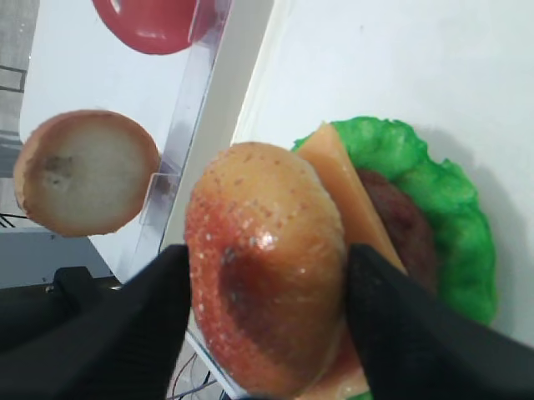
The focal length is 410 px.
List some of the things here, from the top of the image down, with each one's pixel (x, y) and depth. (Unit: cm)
1. red toy tomato: [148, 27]; 25.9 cm
2. clear plastic container: [78, 61]; 48.1 cm
3. orange toy cheese slice: [324, 150]; 15.4 cm
4. green toy lettuce: [465, 247]; 14.6 cm

